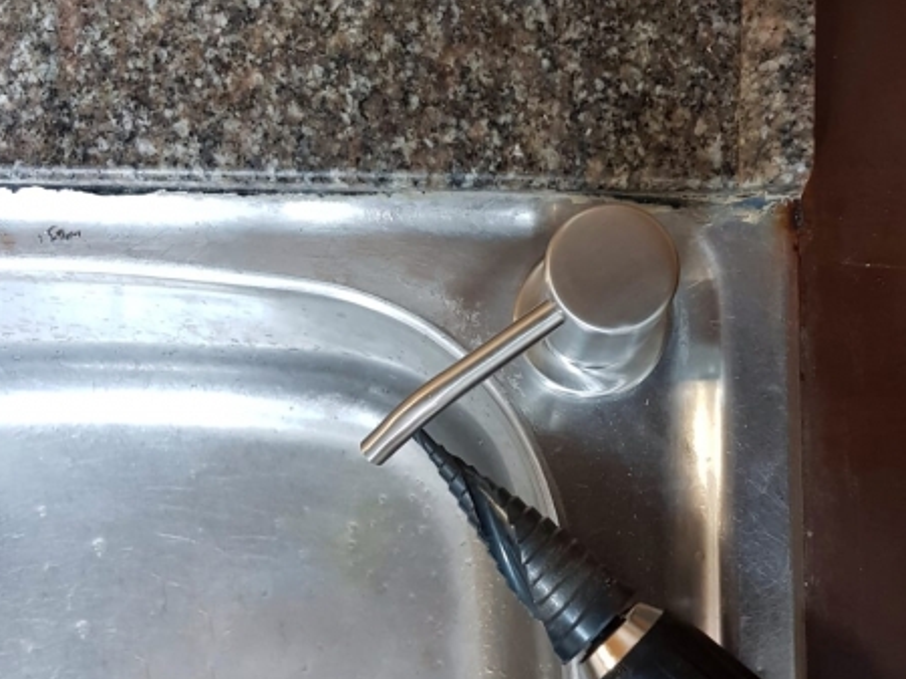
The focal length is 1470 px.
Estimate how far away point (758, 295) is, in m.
0.45
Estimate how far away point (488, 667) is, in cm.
50.4
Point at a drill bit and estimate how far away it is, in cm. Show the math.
Pixel: (536, 559)
Edges: (419, 432), (605, 635)
Apparent size = sqrt((605 - 419)**2 + (635 - 432)**2) = 275 px
Real size ~ 7.6 cm
Distance = focal length * real size / apparent size = 1470 * 7.6 / 275 = 40.6 cm
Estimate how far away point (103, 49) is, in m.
0.45
